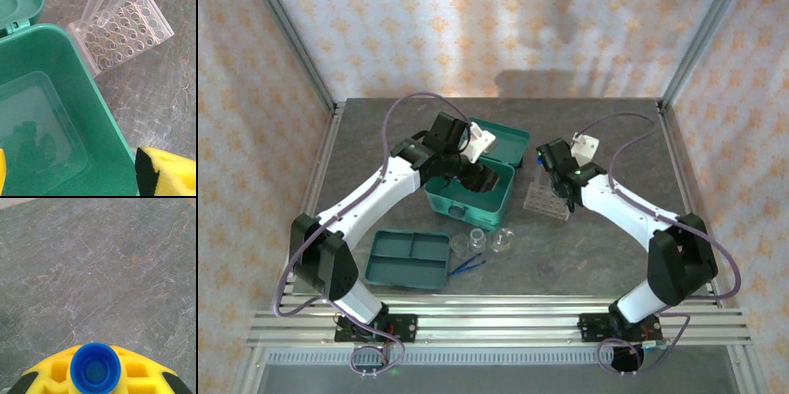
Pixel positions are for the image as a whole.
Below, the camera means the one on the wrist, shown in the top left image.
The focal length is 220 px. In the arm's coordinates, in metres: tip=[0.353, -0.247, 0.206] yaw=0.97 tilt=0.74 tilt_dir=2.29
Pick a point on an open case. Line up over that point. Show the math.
Open case: at (75, 71)
Spot straight below the gripper: (38, 143)
Error right in the image ≈ 0.023 m
Error up in the image ≈ 0.064 m
Image right, in the arm's axes = (cos(yaw), sin(yaw)) = (cos(0.97), sin(0.97)) = (0.565, 0.825)
Image up, in the arm's axes = (-sin(yaw), cos(yaw)) = (-0.825, 0.565)
Move = error right × image right + error up × image up = 0.023 × (0.565, 0.825) + 0.064 × (-0.825, 0.565) = (-0.040, 0.055) m
Target = tip + move = (0.353, -0.247) + (-0.040, 0.055) = (0.313, -0.192) m
Distance to move = √((-0.040)² + 0.055²) = 0.068 m
Lined up before moving (within 0.02 m)? 0.068 ≥ 0.02, so no
